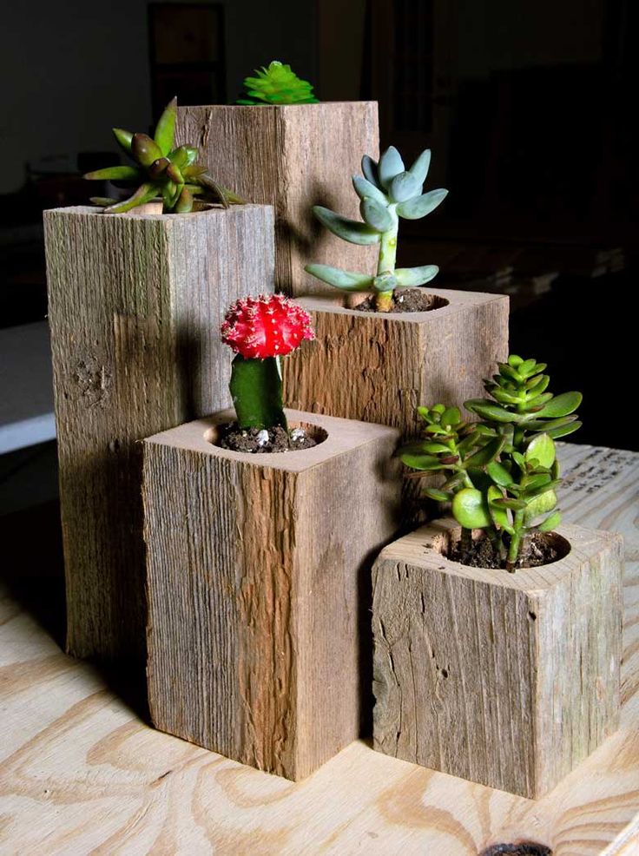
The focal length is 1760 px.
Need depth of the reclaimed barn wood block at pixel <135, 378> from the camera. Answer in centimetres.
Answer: approximately 95.8 centimetres
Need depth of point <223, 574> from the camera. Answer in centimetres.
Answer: approximately 89.1 centimetres
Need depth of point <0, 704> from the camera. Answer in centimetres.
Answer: approximately 96.4 centimetres
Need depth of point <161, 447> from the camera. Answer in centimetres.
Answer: approximately 89.5 centimetres
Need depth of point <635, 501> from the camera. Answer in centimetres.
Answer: approximately 125.4 centimetres
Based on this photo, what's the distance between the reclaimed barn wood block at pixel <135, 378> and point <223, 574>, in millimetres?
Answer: approximately 131 millimetres
